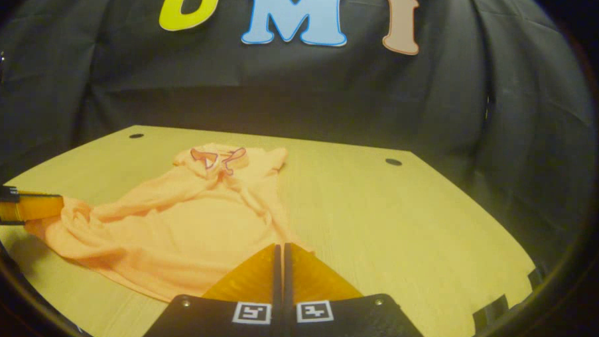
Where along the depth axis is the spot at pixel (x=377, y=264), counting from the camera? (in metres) 0.226 metres
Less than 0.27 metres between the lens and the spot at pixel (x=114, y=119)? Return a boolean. false
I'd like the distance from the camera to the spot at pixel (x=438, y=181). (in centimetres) 47.8 centimetres
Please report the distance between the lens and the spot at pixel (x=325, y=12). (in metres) 0.515 metres
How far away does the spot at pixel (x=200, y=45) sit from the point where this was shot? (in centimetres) 56.7 centimetres
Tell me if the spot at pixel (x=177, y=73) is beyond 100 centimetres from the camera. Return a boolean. false
